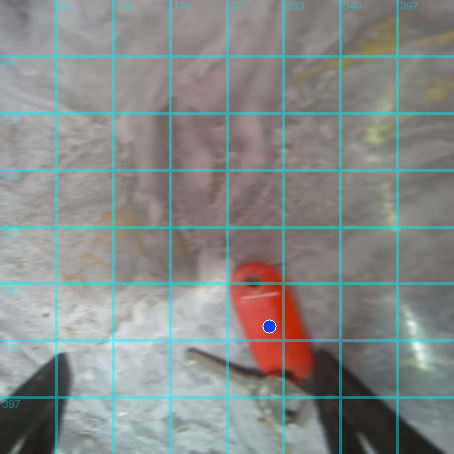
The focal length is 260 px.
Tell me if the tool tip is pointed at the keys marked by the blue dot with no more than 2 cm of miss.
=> Nope
